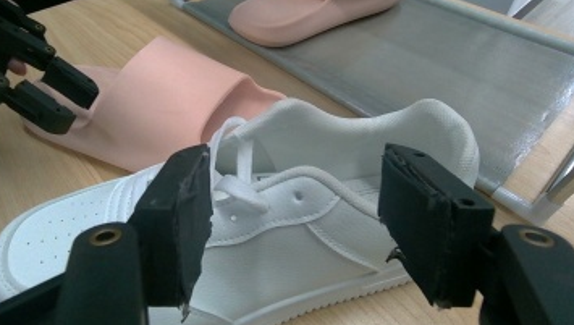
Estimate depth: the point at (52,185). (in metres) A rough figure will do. 0.27 m
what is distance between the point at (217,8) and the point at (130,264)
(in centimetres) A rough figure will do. 47 cm
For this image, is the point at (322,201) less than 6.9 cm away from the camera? no
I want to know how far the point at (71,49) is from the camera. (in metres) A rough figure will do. 0.40 m
